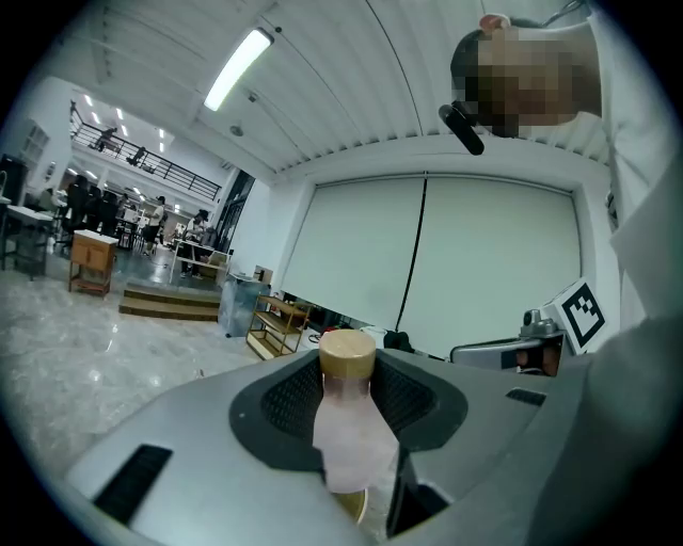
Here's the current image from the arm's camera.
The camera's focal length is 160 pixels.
Is pixel (361, 325) farther from the camera than pixel (391, 278), or is it the other way around?
Answer:
pixel (361, 325)
How far is pixel (383, 307) from where the picture was taken in cm?
Answer:
159 cm
How far is pixel (471, 289) from where the picture was taken in cm?
Answer:
119 cm
the camera and pixel (301, 210) less than 450 cm apart? Answer yes or no.
Answer:
yes
From the camera, how far is pixel (336, 179) in cm?
Answer:
225 cm
I need the actual distance from pixel (336, 179) to pixel (361, 325), not the on-screen one. Measure in cm.
Answer:
213 cm
